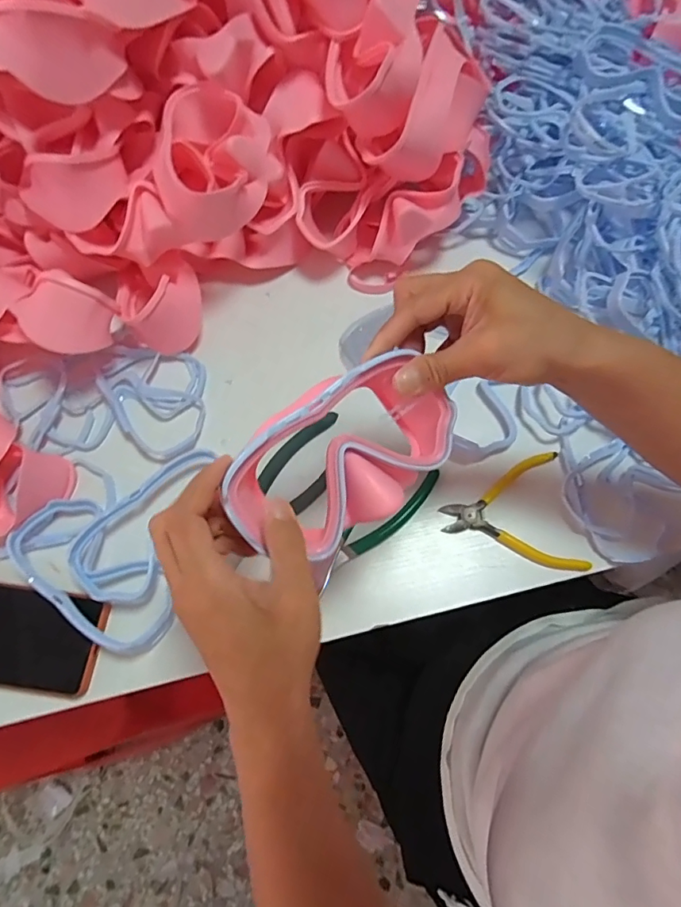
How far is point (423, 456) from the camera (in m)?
0.27
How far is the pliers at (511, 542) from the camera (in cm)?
43.1
